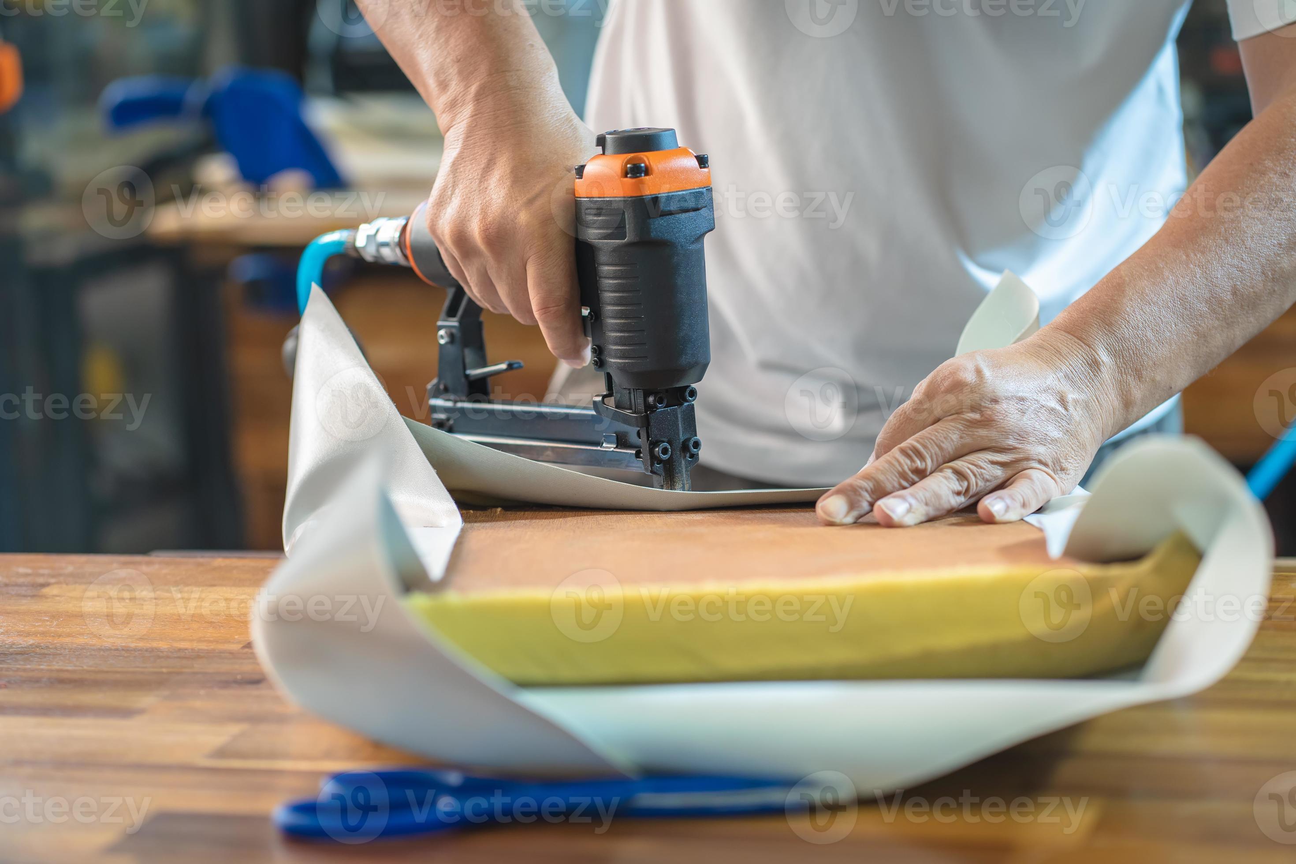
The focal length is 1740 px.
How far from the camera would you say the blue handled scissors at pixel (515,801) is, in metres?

0.695 metres.

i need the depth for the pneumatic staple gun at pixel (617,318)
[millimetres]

927 millimetres.

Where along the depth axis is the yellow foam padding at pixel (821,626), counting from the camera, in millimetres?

724 millimetres.

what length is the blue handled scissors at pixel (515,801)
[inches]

8.5 inches.

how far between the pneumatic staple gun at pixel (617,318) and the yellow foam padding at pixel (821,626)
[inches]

10.3 inches.

